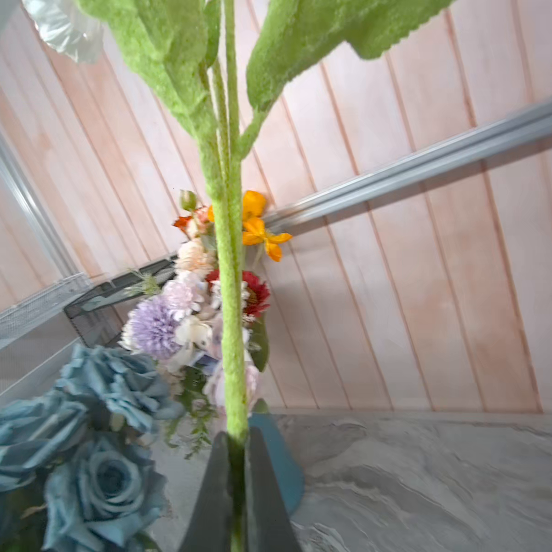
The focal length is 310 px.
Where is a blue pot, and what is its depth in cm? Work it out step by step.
Position in the image: (288, 472)
Endpoints: (260, 413), (299, 503)
Apparent span = √((299 - 260)² + (503 - 413)²) = 98 px
Physical span ≈ 14.9 cm
Depth = focal length × physical span / apparent span = 310 × 14.9 / 98 = 47.1 cm
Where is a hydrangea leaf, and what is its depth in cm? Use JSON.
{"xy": [159, 29], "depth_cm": 6.6}
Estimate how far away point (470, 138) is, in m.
0.340
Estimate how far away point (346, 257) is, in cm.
51.2
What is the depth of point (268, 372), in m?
0.689
